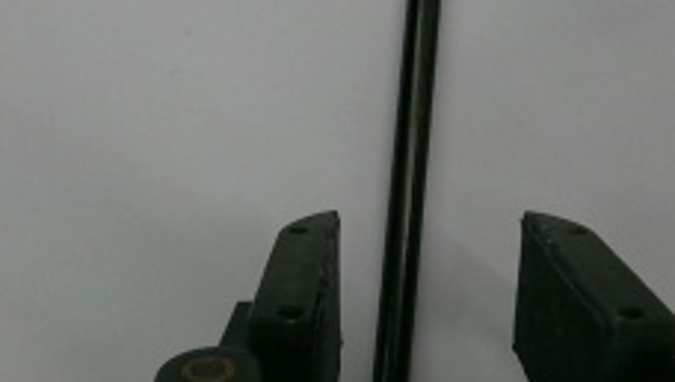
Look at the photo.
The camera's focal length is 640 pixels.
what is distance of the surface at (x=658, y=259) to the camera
13 centimetres

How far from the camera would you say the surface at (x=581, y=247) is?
9 centimetres

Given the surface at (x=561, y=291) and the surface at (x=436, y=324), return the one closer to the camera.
the surface at (x=561, y=291)

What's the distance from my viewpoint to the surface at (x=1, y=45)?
15 centimetres

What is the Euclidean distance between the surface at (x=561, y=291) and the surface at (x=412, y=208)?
5 centimetres

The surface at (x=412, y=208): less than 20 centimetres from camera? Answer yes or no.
yes

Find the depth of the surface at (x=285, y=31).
14 centimetres

